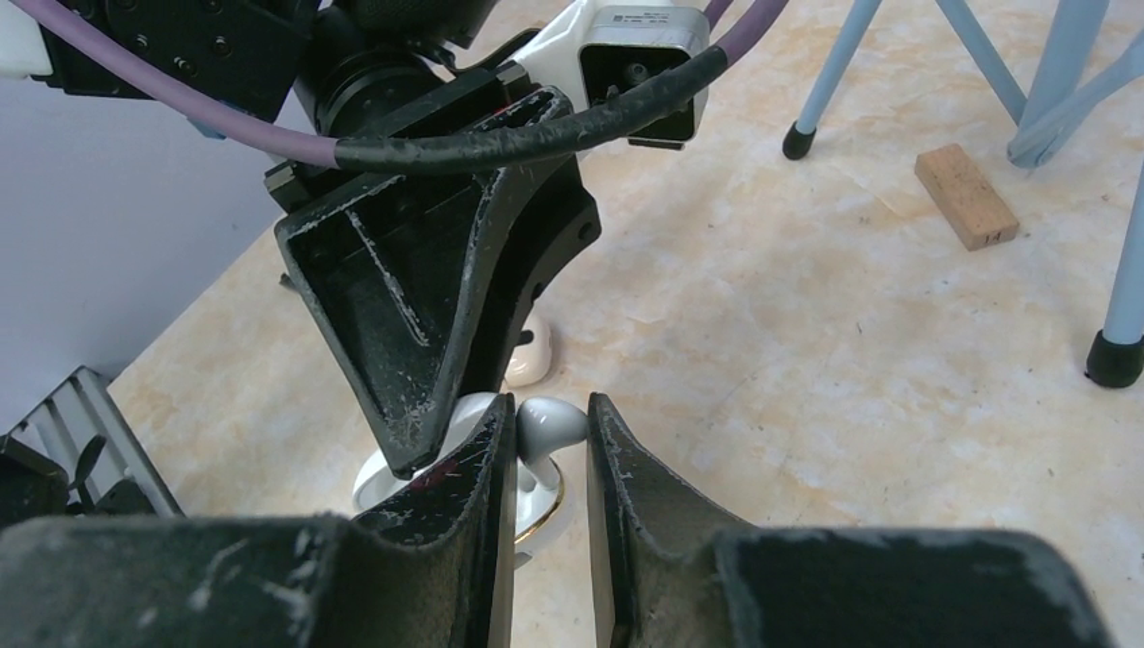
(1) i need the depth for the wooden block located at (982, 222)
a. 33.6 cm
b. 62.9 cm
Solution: a.
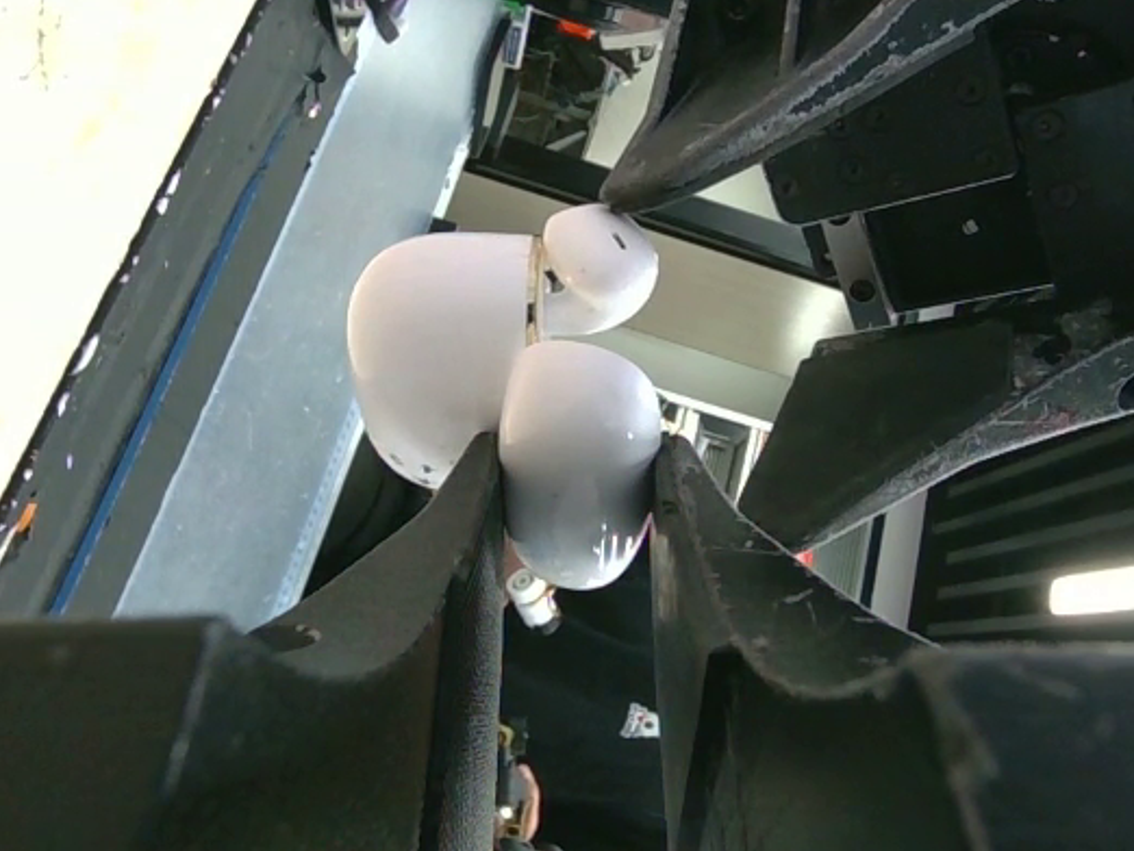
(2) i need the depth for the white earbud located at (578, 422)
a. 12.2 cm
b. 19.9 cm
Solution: a.
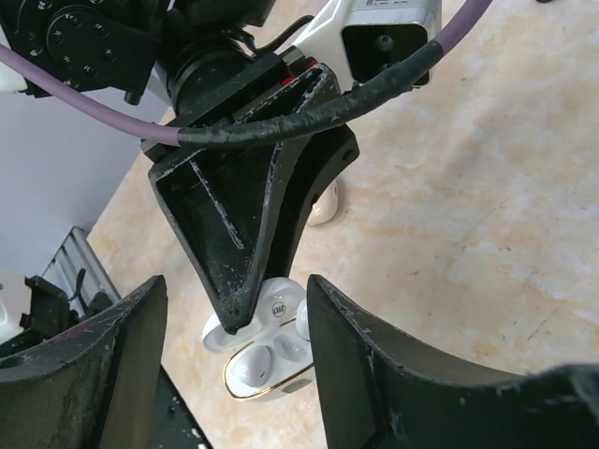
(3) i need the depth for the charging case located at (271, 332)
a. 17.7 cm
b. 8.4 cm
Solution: a.
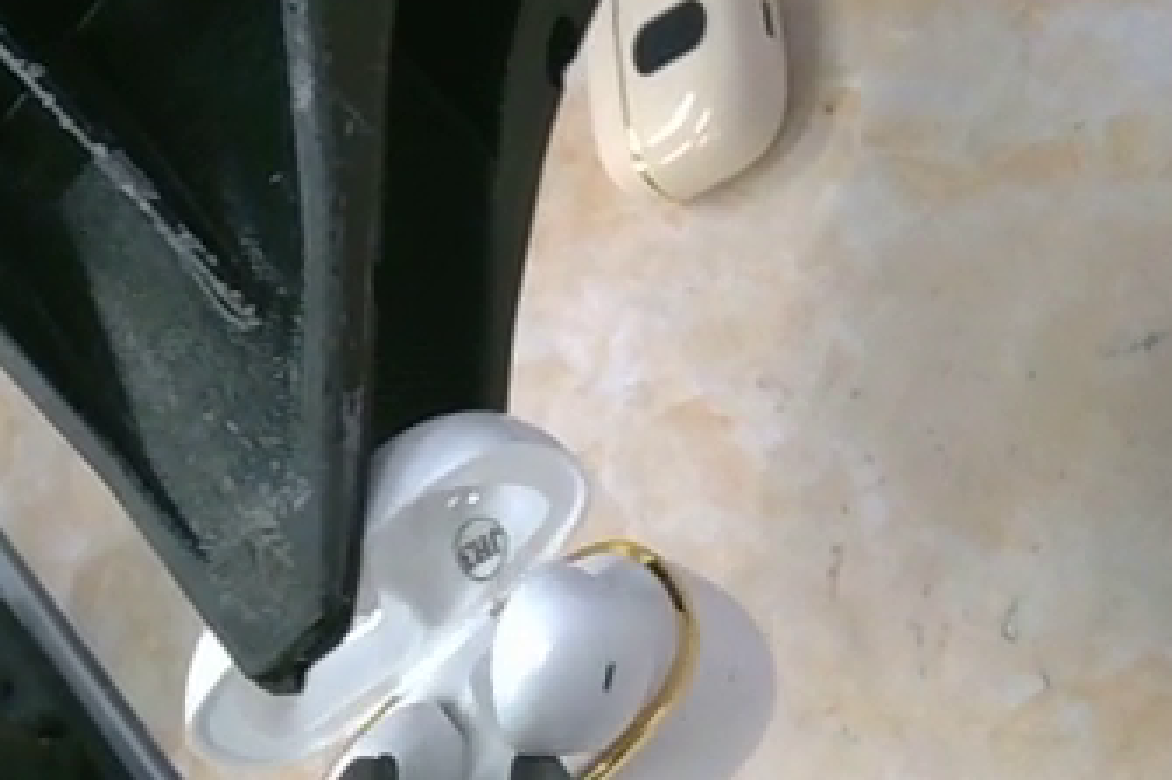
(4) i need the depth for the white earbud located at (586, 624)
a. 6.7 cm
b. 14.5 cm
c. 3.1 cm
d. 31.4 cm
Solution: b.
